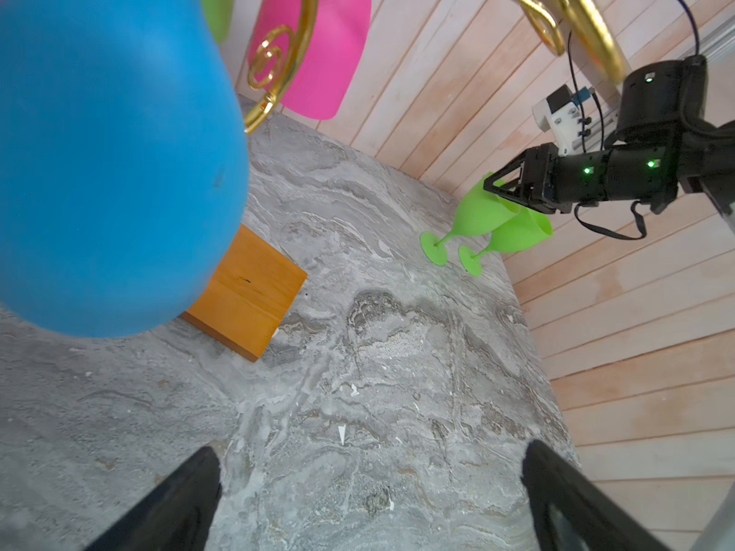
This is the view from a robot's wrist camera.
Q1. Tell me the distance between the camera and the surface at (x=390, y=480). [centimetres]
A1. It's roughly 35.4 cm from the lens.

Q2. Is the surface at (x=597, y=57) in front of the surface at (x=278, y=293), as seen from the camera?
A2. No.

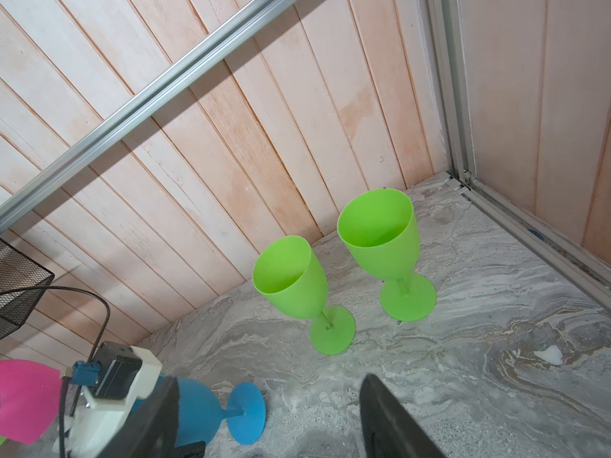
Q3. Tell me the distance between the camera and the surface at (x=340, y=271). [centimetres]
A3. It's roughly 51.7 cm from the lens.

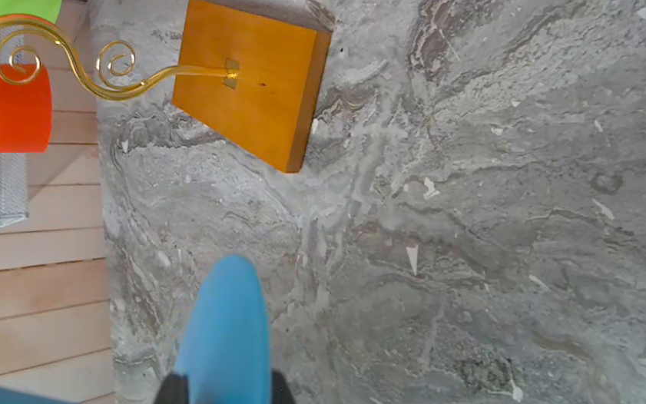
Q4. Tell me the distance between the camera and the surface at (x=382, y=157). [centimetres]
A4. It's roughly 41.2 cm from the lens.

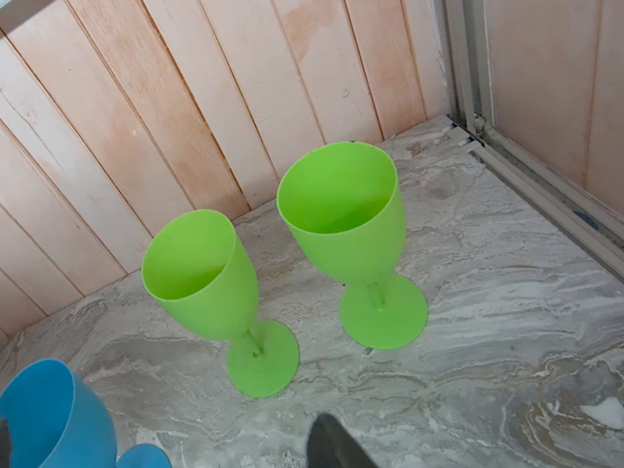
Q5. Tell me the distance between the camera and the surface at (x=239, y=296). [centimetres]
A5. It's roughly 34.5 cm from the lens.

